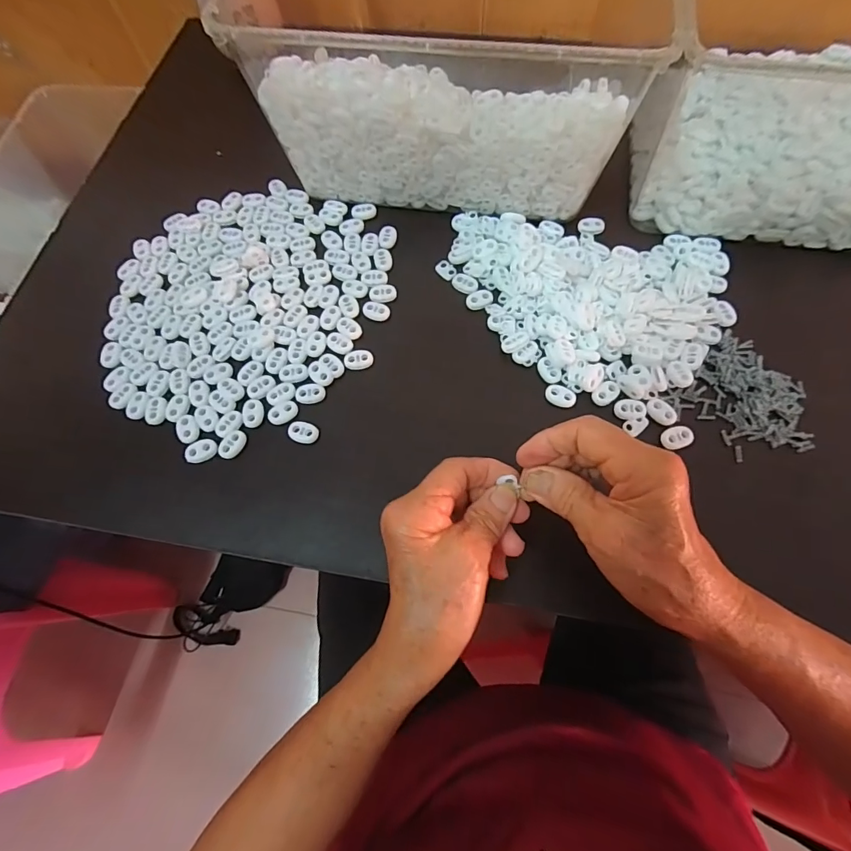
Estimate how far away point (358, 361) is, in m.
0.344
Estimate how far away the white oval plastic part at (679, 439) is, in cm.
31.5
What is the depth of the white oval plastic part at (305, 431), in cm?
32.4
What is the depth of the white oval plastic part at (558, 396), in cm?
33.0
